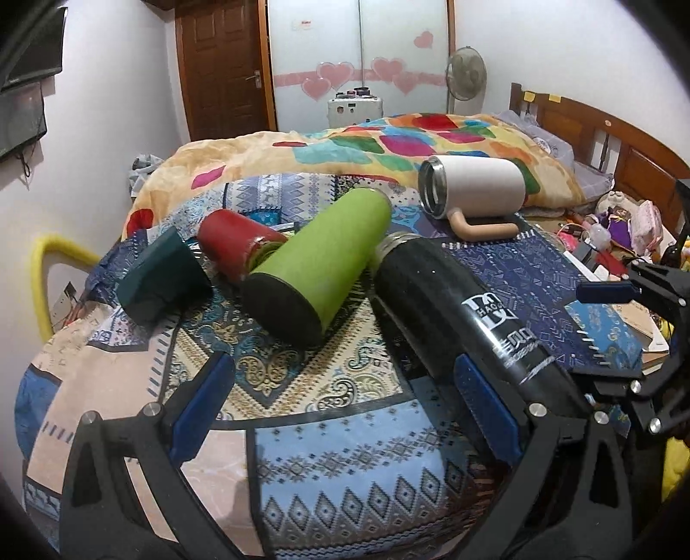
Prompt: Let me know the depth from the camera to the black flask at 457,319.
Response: around 12.7 centimetres

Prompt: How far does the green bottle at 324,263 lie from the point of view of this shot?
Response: around 17.8 centimetres

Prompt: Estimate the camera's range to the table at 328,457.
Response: around 12.6 centimetres

